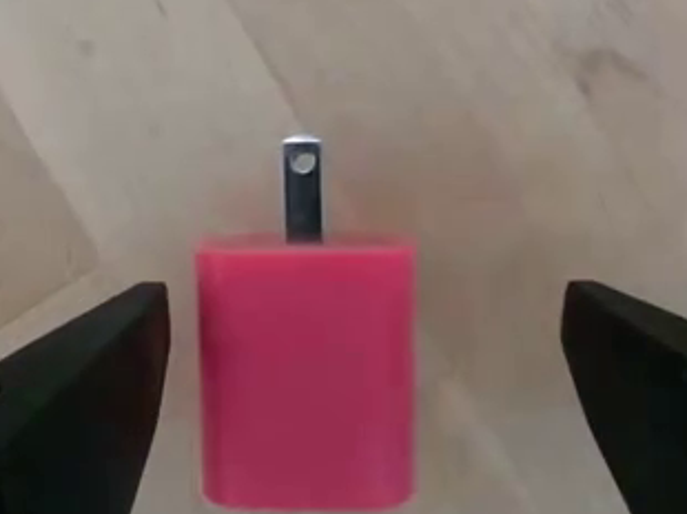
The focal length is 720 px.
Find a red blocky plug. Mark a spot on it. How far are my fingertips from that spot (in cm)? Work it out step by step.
Where the fingertips would meet: at (365, 308), depth ~ 10.9 cm
Red blocky plug: at (309, 371), depth ~ 10.1 cm
Ahead = object depth - fingertip depth = 10.1 - 10.9 = -0.8 cm
Right of the fingertips ~ -0.9 cm
Down from the fingertips ~ 0.8 cm
Distance = sqrt(ahead**2 + right**2 + down**2) = sqrt((-0.8)**2 + (-0.9)**2 + 0.8**2) = 1.4 cm
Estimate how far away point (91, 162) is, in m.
0.141
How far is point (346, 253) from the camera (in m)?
0.101
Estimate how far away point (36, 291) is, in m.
0.141
